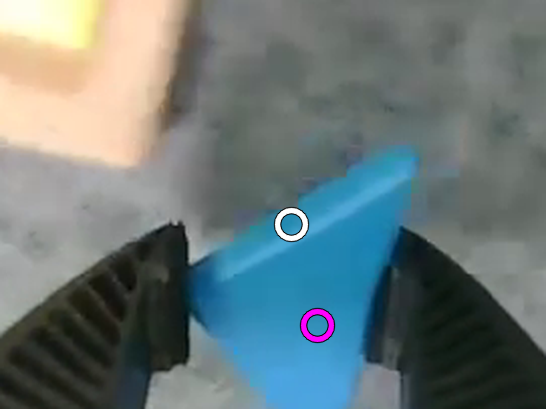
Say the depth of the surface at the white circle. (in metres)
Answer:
About 0.115 m
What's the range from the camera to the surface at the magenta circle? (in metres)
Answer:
About 0.121 m
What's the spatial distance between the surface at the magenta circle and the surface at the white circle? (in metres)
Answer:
About 0.015 m
